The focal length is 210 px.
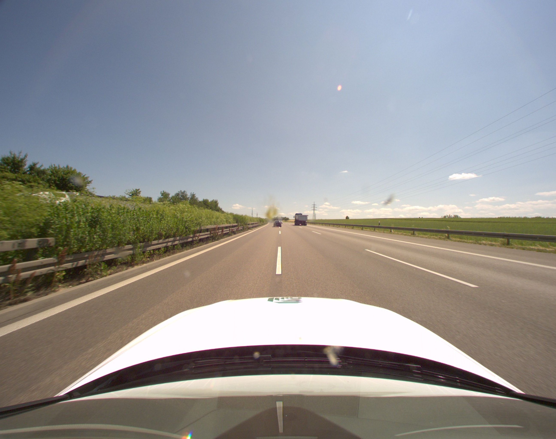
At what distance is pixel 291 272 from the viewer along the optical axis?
20.1 ft

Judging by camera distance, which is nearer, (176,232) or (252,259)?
(252,259)

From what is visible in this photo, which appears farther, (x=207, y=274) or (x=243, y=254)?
(x=243, y=254)

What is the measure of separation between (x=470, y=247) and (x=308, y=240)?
30.3ft

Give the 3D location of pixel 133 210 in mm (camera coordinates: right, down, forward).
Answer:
(-5262, -270, 7362)

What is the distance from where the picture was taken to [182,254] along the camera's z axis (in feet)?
30.3

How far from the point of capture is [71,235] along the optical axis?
4.88m

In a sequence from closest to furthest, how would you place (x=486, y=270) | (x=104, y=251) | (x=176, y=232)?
(x=104, y=251) → (x=486, y=270) → (x=176, y=232)

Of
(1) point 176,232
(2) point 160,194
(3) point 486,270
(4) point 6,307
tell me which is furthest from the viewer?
(2) point 160,194

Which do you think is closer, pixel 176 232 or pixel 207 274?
pixel 207 274

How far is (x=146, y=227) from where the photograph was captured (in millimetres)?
7626

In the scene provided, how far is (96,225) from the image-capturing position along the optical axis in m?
5.74

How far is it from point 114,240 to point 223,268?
3.13 metres

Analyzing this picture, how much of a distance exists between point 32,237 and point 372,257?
33.2 ft

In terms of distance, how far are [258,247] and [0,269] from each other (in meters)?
9.33

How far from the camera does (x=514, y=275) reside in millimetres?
5617

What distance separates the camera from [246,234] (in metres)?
24.4

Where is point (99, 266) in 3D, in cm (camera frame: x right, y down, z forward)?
(-544, 143, 620)

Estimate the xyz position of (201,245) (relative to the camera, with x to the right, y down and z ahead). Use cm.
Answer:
(-473, 158, 1225)

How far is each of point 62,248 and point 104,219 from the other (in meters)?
1.17

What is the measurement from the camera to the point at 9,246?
154 inches

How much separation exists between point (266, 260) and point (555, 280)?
25.9 ft

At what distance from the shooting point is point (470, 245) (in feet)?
38.8
